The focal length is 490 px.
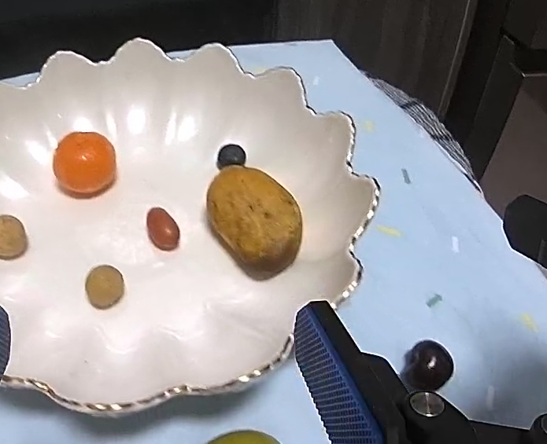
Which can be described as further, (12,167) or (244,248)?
(12,167)

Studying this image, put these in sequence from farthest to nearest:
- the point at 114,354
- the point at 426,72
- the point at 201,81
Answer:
1. the point at 426,72
2. the point at 201,81
3. the point at 114,354

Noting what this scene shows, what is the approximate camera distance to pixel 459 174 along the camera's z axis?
0.37 m

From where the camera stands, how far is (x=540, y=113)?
2.246ft

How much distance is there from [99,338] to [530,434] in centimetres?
22.4

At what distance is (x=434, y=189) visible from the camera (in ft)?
1.18

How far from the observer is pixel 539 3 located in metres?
0.55

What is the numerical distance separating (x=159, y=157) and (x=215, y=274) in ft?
0.37

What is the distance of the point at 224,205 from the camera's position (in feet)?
0.94

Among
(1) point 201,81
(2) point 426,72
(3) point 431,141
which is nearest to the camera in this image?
(1) point 201,81

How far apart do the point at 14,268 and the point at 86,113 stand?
0.14 metres

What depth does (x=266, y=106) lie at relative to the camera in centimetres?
34.1

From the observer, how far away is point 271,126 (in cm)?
34.1

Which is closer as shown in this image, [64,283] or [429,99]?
[64,283]

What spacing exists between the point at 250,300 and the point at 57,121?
0.651ft

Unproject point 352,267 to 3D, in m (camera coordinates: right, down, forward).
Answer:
(0.038, 0.022, 0.230)

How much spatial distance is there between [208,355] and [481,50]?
0.66m

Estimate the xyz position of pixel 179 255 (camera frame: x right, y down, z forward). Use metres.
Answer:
(-0.057, 0.021, 0.295)

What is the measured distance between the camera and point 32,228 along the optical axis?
0.29 m

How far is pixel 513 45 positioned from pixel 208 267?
589 millimetres

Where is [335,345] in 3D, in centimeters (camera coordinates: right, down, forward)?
(1.4, 2.6, 10.2)

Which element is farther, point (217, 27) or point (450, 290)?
point (217, 27)

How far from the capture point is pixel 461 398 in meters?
0.25
